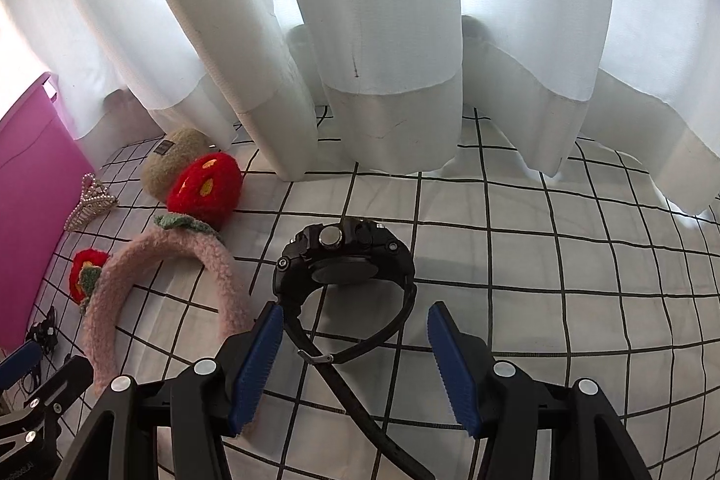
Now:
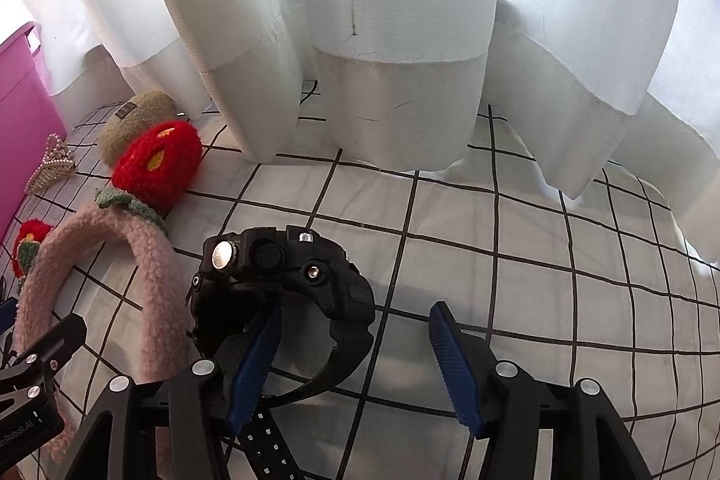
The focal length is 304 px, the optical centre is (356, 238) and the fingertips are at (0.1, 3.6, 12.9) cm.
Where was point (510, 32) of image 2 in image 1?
[481, 44]
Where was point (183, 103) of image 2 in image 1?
[213, 136]
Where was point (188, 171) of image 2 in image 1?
[236, 193]
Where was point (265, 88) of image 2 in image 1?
[292, 120]
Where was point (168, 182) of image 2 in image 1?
[221, 203]
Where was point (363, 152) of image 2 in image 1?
[375, 163]
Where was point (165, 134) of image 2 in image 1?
[210, 164]
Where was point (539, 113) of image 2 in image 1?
[511, 110]
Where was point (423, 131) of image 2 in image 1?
[419, 141]
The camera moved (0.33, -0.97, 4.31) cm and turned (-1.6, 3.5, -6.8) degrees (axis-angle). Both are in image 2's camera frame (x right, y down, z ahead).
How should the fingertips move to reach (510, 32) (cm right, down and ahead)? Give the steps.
In image 1: (481, 44)
Lens distortion: too large to triangulate
Depth ≈ 14.4 cm
Right of the camera ≈ 10.0 cm
Down from the camera ≈ -13.4 cm
Offset = (right, down, depth) − fingertips = (10.0, -13.4, 14.4) − (0.1, 3.6, 12.9) = (9.9, -17.0, 1.5) cm
Between the fingers? no
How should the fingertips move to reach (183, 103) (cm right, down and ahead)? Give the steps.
In image 1: (213, 136)
Lens distortion: too large to triangulate
Depth ≈ 19.2 cm
Right of the camera ≈ -13.6 cm
Down from the camera ≈ -10.6 cm
Offset = (right, down, depth) − fingertips = (-13.6, -10.6, 19.2) − (0.1, 3.6, 12.9) = (-13.7, -14.2, 6.3) cm
Between the fingers? no
